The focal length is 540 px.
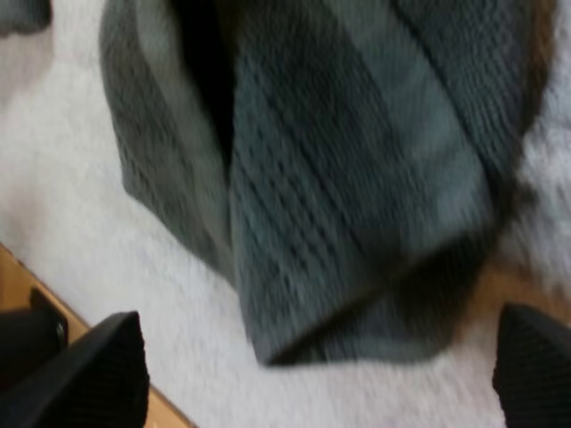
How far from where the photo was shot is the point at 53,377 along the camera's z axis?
7.6cm

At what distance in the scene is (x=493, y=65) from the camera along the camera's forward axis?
145 mm

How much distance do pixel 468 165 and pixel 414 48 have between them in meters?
0.04

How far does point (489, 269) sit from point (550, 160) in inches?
1.36

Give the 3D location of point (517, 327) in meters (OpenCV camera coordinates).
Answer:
(0.039, 0.018, 0.095)

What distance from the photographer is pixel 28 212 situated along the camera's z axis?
18.22 inches

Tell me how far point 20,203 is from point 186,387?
0.28 metres

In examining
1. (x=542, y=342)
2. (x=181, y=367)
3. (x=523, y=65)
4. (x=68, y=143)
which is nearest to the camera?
(x=542, y=342)

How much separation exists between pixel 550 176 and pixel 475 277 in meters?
0.04

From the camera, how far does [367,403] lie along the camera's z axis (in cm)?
19.4

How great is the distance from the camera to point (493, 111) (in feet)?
0.48

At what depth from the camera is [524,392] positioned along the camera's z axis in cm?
9.3

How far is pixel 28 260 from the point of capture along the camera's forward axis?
0.47 m

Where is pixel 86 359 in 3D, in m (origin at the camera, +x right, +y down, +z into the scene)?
(-0.030, 0.020, 0.081)

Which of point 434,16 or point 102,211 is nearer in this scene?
point 434,16

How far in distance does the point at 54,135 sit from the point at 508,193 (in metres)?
0.35

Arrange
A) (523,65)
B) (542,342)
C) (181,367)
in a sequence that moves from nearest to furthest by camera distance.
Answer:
(542,342) → (523,65) → (181,367)

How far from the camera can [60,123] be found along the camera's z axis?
39.4 cm

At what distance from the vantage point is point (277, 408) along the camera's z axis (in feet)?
0.77

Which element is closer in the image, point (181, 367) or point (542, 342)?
point (542, 342)

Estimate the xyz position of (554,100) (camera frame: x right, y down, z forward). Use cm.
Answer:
(6.6, -3.1, 13.8)

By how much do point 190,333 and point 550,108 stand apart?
206 millimetres
